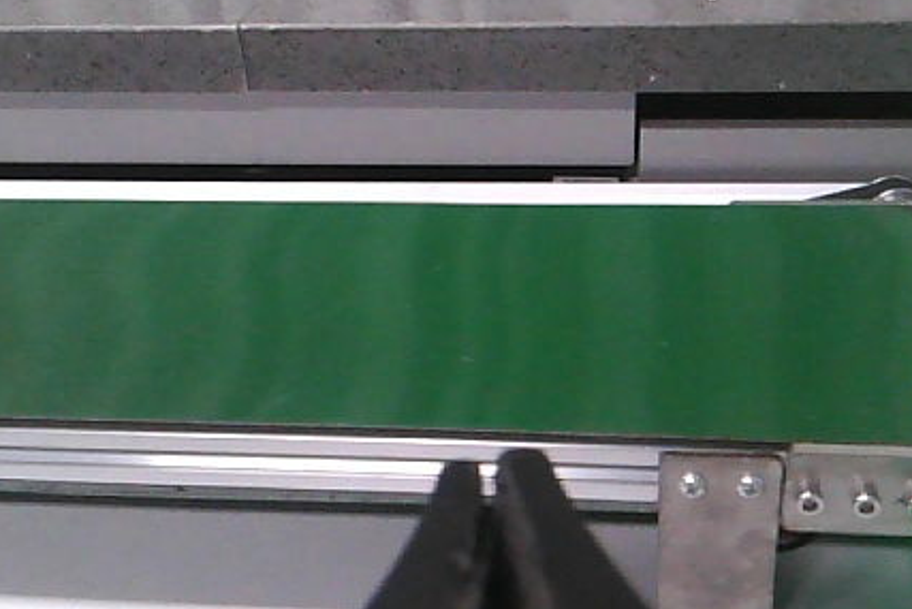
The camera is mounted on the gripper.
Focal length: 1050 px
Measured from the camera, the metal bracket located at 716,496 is 30 cm away.
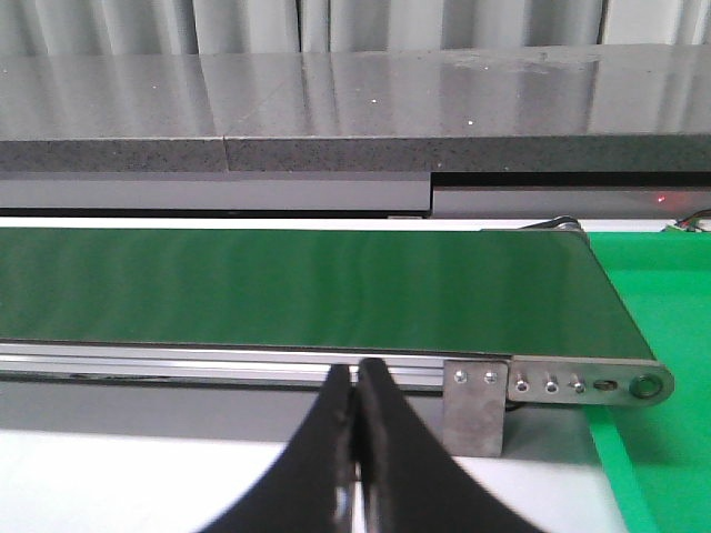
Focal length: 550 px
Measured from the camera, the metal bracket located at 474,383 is 30 cm away.
